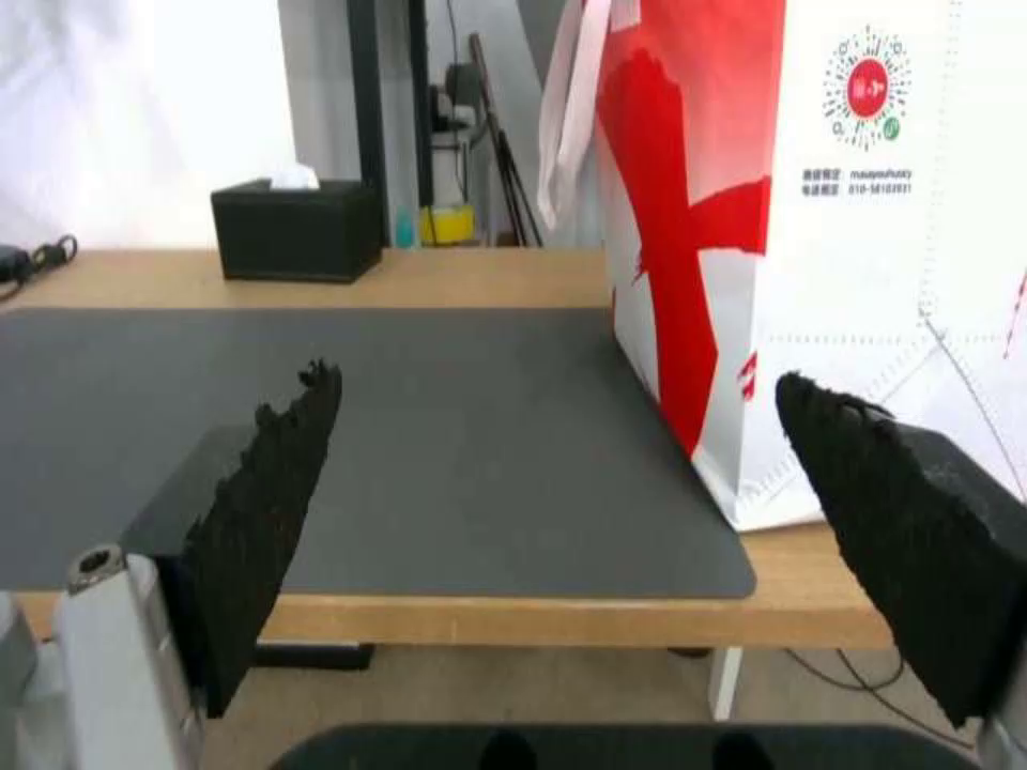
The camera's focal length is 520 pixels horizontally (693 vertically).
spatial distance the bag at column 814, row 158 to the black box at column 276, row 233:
678 mm
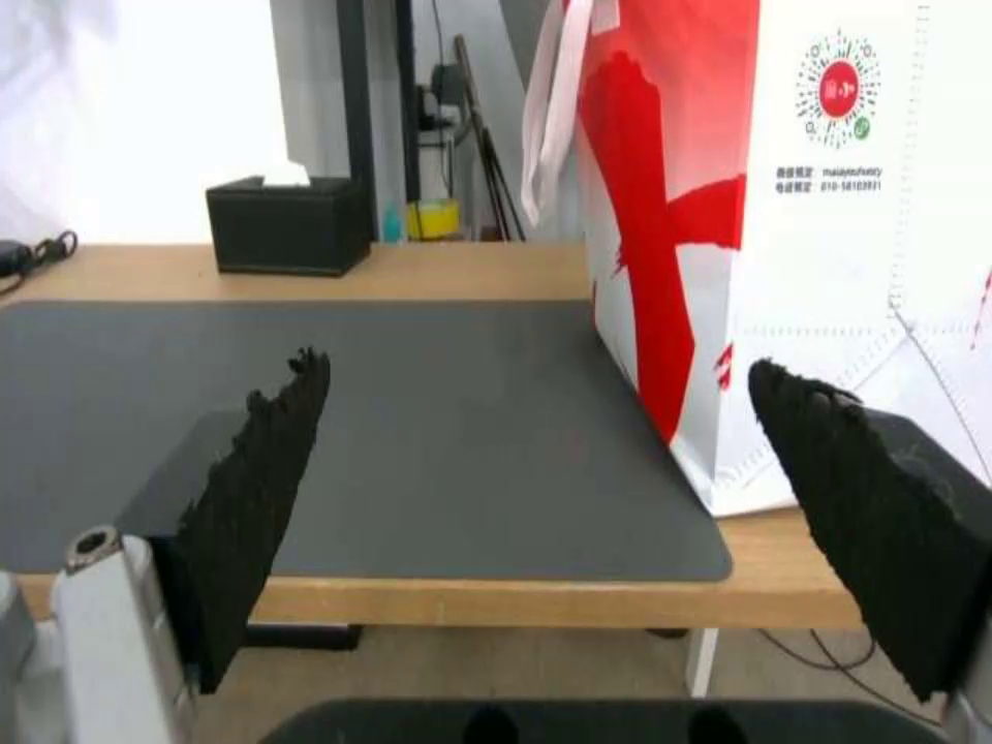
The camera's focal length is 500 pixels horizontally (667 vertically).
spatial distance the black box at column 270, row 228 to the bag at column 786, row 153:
675 mm
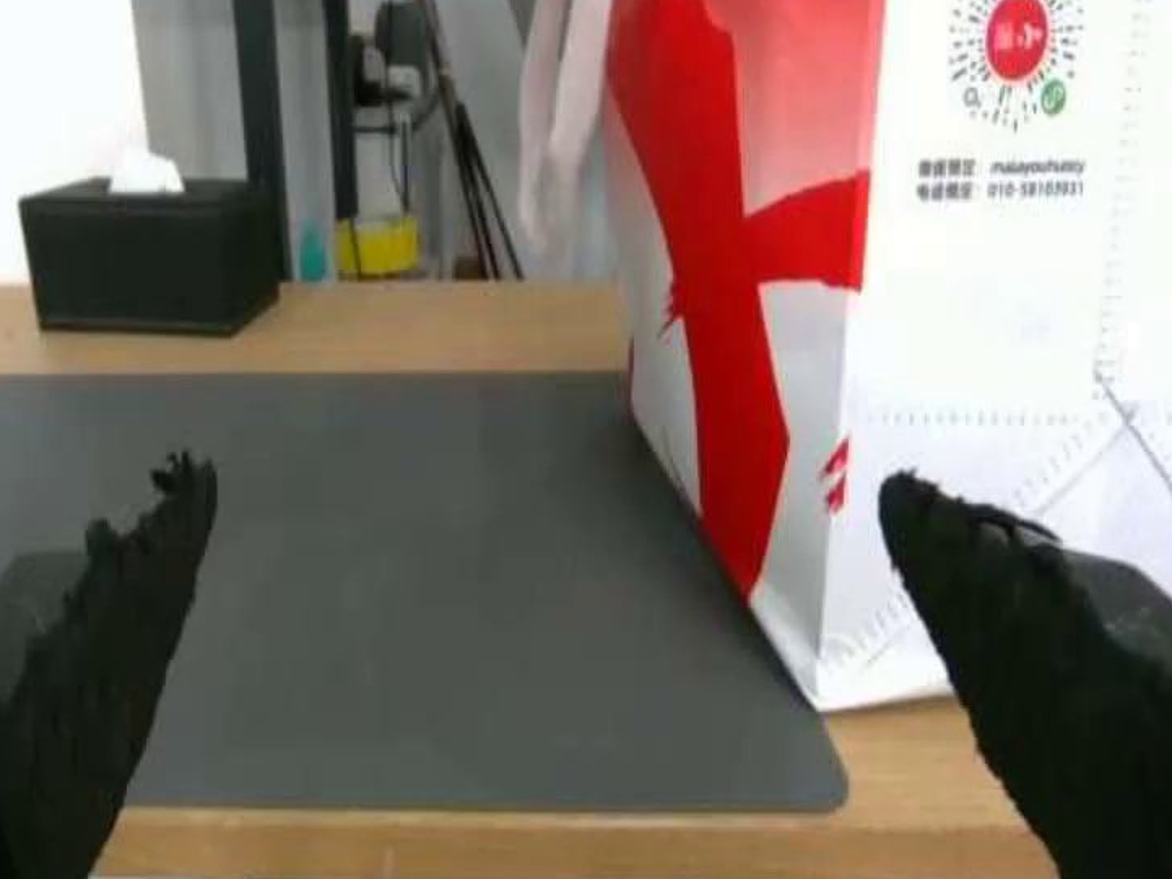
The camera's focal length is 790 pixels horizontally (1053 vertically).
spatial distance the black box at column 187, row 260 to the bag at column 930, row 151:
621 mm
